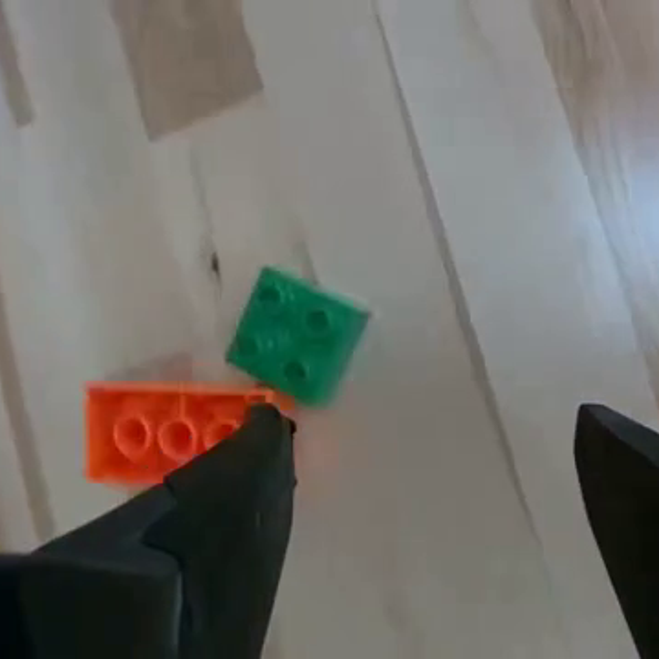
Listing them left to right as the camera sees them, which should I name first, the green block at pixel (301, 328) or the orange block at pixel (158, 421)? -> the orange block
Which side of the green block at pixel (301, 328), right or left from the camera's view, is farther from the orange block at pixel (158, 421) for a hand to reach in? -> right
